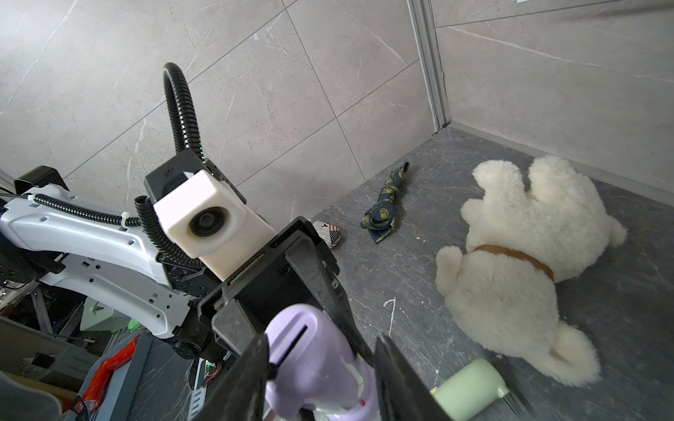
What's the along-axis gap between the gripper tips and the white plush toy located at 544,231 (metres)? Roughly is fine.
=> 0.18 m
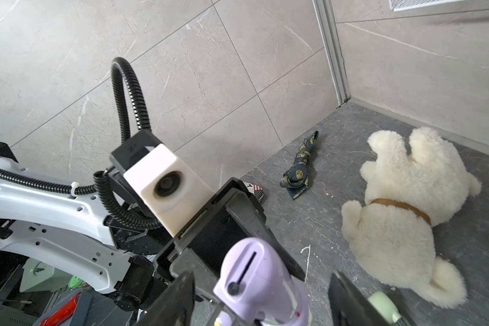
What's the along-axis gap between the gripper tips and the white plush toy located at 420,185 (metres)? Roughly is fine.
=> 0.20 m
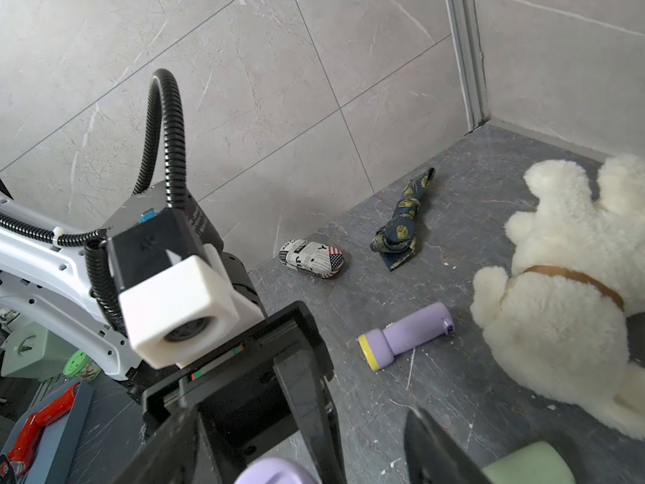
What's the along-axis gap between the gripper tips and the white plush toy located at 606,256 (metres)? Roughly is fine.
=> 0.20 m
